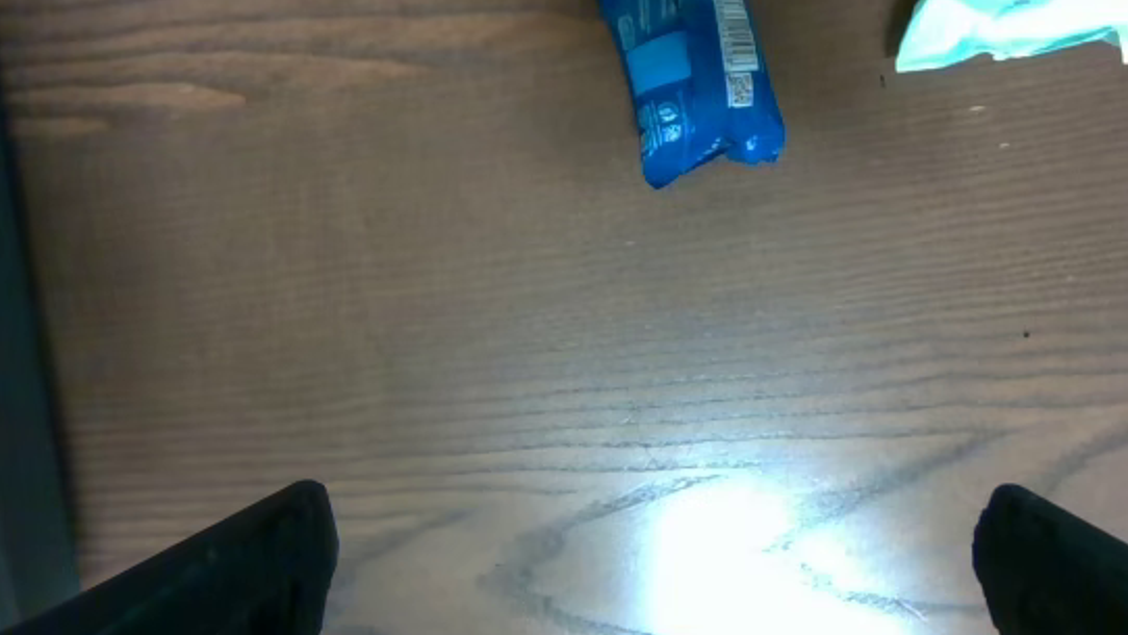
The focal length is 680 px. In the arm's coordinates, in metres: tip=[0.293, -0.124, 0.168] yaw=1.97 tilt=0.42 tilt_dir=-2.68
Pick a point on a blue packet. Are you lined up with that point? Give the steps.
Blue packet: at (677, 44)
Spot straight below the gripper: (660, 353)
Error right in the picture ≈ 0.005 m
Error up in the picture ≈ 0.112 m
Picture right, in the arm's axes = (cos(yaw), sin(yaw)) = (cos(1.97), sin(1.97)) = (-0.389, 0.921)
Picture up, in the arm's axes = (-sin(yaw), cos(yaw)) = (-0.921, -0.389)
Move = error right · picture right + error up · picture up = 0.005 · (-0.389, 0.921) + 0.112 · (-0.921, -0.389) = (-0.105, -0.039) m
Target = tip + move = (0.293, -0.124) + (-0.105, -0.039) = (0.188, -0.163) m
Distance to move = √((-0.105)² + (-0.039)²) = 0.112 m
Lined up (within 0.02 m)? 0.112 ≥ 0.02, so no
